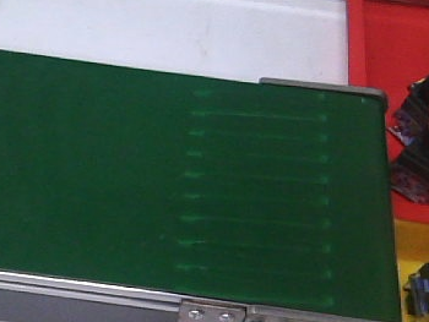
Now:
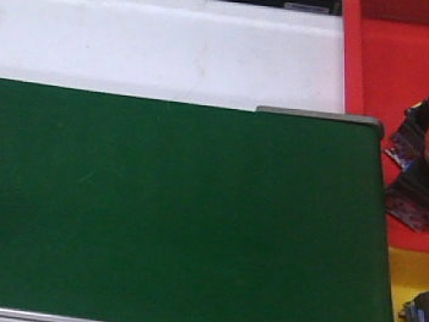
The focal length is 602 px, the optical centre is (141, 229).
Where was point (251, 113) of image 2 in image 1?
[254, 84]
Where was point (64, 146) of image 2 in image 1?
[66, 114]
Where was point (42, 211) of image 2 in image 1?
[43, 177]
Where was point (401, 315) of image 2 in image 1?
[406, 288]
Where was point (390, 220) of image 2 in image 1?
[394, 195]
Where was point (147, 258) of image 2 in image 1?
[150, 223]
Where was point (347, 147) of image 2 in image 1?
[351, 117]
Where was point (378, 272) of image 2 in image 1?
[383, 237]
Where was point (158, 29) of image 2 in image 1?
[160, 11]
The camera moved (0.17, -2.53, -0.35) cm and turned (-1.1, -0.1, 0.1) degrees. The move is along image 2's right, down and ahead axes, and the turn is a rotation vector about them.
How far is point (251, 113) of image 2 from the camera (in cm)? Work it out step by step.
Match in image 1: (254, 84)
Lens distortion: small
Without the rotation = (254, 84) rotated by (1.1, 0.1, -0.1) degrees = (255, 71)
Parallax in y = 71 − 113 = -42 px
Pixels from centre = 71 − 229 = -158 px
Depth = (focal length × move down − pixels from centre × move ahead) / parallax = (602 × (-2.53) − (-158) × (-0.35)) / (-42) = (-1523.06 − 55.3) / (-42) = -1578.36 / (-42) = 37.6 cm
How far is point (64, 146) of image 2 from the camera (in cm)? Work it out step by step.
Match in image 1: (66, 114)
Lens distortion: small
Without the rotation = (66, 114) rotated by (1.1, 0.1, -0.1) degrees = (67, 102)
Parallax in y = 102 − 146 = -44 px
Pixels from centre = 102 − 229 = -127 px
Depth = (focal length × move down − pixels from centre × move ahead) / parallax = (602 × (-2.53) − (-127) × (-0.35)) / (-44) = (-1523.06 − 44.45) / (-44) = -1567.51 / (-44) = 35.6 cm
